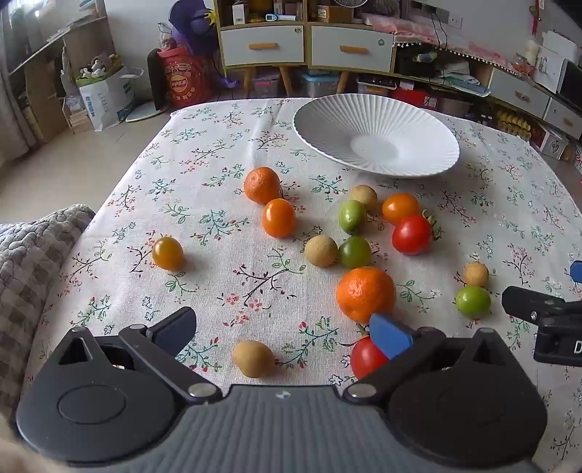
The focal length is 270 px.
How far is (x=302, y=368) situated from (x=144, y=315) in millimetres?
135

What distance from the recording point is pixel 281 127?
37.0cm

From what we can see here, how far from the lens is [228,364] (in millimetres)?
177

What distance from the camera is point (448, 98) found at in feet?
3.271

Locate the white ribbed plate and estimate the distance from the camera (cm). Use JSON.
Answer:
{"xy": [376, 132], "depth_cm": 33.6}

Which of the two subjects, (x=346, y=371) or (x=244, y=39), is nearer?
(x=346, y=371)

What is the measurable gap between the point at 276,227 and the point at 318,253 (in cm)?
4.4

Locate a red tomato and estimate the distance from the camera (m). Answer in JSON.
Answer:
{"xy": [366, 358], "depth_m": 0.150}

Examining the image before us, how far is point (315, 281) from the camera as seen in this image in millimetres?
216

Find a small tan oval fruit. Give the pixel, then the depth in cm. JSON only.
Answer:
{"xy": [253, 358], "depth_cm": 16.0}

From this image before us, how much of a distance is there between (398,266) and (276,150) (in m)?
0.207

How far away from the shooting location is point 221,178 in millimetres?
303

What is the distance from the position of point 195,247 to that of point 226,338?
3.76 inches

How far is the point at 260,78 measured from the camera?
109.9 centimetres

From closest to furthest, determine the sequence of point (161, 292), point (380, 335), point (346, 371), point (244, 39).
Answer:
point (380, 335) < point (346, 371) < point (161, 292) < point (244, 39)

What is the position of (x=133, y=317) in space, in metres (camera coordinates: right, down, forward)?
(-0.126, 0.058, 0.199)

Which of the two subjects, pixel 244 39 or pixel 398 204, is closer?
pixel 398 204

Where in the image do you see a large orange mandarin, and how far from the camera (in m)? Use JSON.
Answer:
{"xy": [365, 294], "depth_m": 0.169}

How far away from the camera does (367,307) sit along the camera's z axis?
0.169 meters

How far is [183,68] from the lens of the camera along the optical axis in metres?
1.035

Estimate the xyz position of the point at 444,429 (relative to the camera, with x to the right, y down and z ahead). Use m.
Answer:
(0.035, 0.039, 0.041)

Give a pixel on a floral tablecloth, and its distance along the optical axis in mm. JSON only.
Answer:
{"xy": [226, 153], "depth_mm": 334}
